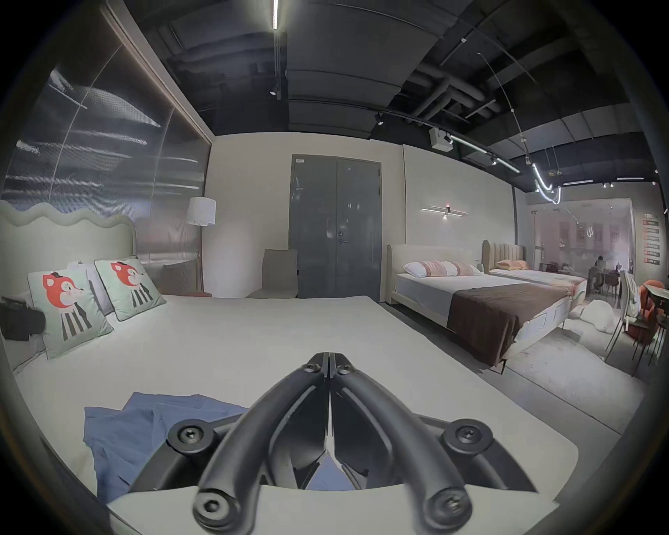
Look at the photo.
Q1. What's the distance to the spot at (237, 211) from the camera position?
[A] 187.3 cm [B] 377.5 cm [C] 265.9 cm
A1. C

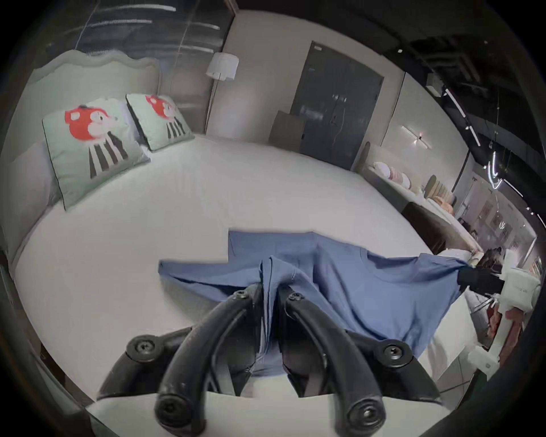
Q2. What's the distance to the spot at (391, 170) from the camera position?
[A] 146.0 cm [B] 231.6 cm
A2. B

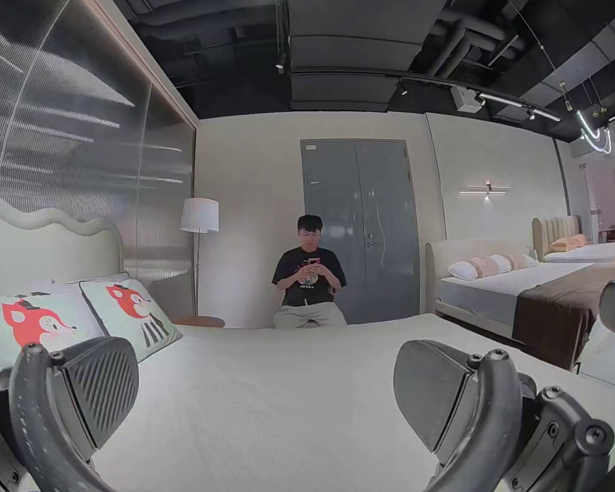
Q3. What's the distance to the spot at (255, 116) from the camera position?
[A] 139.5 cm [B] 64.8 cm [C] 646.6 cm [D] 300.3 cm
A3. D

